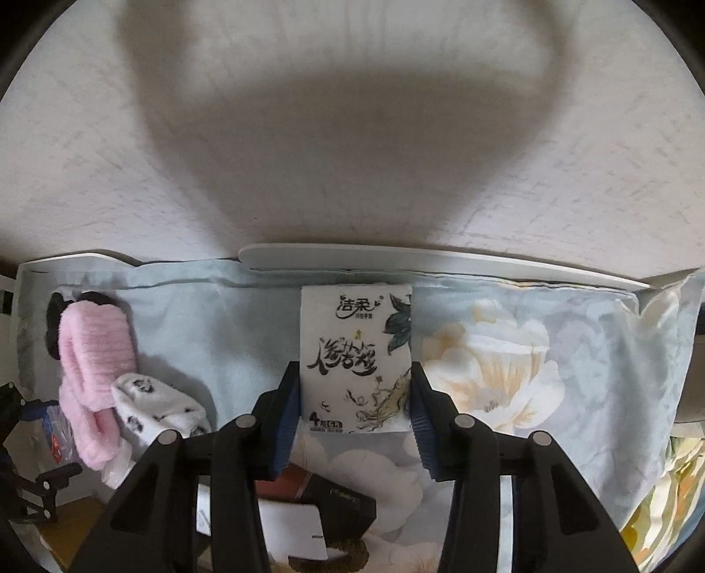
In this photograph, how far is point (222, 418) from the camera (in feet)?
0.406

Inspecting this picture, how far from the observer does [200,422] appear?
0.117 metres

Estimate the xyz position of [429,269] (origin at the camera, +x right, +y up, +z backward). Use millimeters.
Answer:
(40, 14, -136)

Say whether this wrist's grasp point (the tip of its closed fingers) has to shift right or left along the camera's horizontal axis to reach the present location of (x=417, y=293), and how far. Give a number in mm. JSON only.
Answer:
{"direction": "right", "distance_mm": 33}

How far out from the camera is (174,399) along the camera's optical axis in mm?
116

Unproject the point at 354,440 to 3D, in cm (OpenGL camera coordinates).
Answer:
(0.1, -7.3, -12.4)

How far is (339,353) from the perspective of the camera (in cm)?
10.7

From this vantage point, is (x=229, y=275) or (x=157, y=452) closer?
(x=157, y=452)

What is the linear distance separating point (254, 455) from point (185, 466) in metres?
0.023

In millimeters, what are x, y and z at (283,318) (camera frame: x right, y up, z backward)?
(-35, -11, -137)

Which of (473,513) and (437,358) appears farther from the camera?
(437,358)

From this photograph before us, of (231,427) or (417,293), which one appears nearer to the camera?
(231,427)

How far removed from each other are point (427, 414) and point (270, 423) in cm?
5.1

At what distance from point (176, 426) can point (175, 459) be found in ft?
0.251

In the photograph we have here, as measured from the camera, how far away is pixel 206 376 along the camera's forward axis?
0.131 metres

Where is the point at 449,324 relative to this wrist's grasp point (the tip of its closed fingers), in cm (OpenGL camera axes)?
(5.0, 2.2, -0.5)

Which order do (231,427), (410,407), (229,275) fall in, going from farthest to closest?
(229,275) → (410,407) → (231,427)

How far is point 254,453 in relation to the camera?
2.54 inches

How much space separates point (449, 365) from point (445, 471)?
7.4 cm

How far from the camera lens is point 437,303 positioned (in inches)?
5.35

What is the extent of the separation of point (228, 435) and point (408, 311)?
3.14 inches

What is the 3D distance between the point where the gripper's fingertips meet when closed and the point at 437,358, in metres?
0.043

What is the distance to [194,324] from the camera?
0.448 ft

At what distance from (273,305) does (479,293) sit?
0.363ft

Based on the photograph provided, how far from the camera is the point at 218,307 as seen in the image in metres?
0.139

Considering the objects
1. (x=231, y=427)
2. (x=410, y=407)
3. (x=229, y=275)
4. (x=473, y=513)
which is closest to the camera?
(x=473, y=513)
